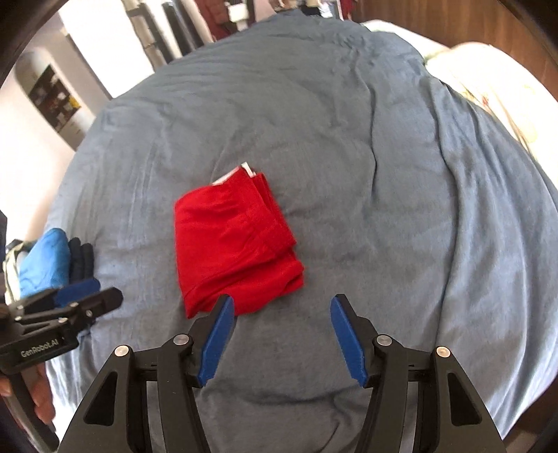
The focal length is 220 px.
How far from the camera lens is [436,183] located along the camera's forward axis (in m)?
0.241

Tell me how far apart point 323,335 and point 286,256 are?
3.64 inches

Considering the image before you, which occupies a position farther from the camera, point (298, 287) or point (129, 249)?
point (129, 249)

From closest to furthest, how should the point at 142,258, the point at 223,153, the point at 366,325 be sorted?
the point at 366,325 < the point at 142,258 < the point at 223,153

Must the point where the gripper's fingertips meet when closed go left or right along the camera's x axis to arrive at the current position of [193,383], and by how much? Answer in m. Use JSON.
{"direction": "left", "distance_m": 0.033}

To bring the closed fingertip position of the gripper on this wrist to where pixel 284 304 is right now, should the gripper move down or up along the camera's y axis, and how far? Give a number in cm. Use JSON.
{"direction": "down", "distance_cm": 3.1}

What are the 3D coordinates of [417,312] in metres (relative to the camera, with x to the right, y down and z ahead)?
(0.140, 0.075, 0.183)

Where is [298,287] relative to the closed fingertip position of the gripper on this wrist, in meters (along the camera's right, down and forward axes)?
(0.014, 0.010, 0.082)

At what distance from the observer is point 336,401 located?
169 millimetres

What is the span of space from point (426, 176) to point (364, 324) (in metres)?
0.271

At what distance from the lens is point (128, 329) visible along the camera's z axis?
24.6 centimetres

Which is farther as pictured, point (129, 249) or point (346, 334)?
point (129, 249)

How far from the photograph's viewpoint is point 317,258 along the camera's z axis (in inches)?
9.43

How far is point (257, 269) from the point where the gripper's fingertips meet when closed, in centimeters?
9.9

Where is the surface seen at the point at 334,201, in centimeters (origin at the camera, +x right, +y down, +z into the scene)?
(6.7, -4.9, 26.7)

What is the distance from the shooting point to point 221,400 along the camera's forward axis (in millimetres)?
181

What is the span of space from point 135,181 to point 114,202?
2.78 inches

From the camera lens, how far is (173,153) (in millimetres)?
379

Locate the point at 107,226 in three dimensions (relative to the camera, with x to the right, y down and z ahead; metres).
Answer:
(-0.373, -0.030, 0.346)

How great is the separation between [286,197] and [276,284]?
12.7 centimetres

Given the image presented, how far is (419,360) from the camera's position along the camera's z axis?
0.063 metres

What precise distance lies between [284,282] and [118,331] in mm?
288

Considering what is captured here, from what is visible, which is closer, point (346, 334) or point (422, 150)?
point (346, 334)

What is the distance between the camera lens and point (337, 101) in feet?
1.134

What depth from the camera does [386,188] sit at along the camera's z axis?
25.6 centimetres

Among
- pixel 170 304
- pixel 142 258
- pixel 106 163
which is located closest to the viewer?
pixel 170 304

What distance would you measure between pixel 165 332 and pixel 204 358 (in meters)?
0.219
